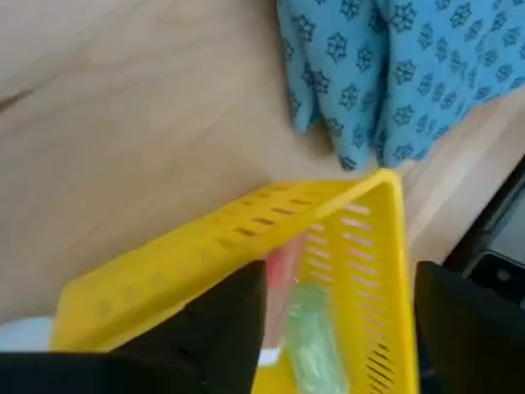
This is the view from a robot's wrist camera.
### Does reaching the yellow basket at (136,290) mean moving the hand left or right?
left

